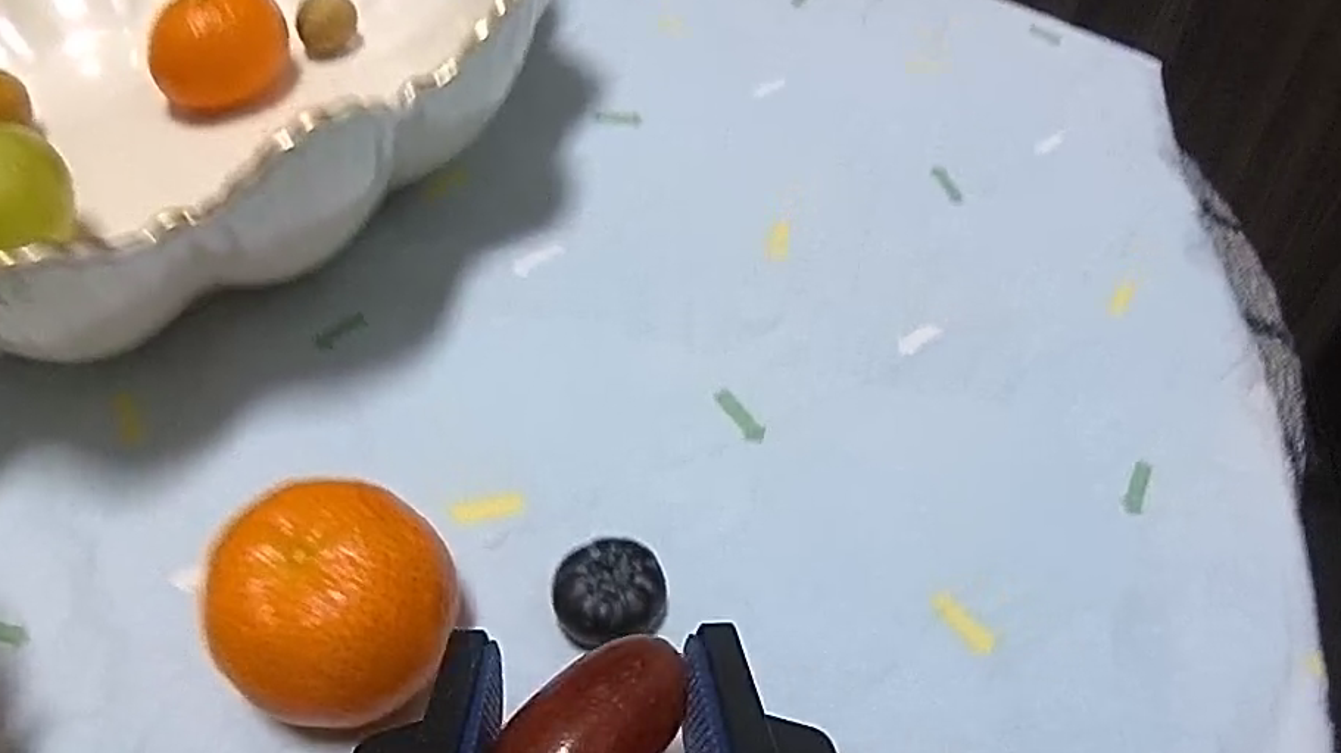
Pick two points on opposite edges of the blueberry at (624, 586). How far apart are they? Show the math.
Actual size ≈ 2.1 cm
Endpoints: (552, 605), (665, 576)
Size in the image = sqrt((665 - 552)^2 + (605 - 576)^2) = 117 px
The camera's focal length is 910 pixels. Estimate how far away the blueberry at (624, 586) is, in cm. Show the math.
Depth = focal length * actual size / size in the image = 910 * 2.1 / 117 = 16.3 cm
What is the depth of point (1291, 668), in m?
0.147
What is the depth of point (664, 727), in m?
0.112
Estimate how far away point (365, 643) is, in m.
0.139
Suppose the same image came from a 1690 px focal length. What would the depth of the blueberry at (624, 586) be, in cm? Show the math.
Depth = focal length * actual size / size in the image = 1690 * 2.1 / 117 = 30.3 cm
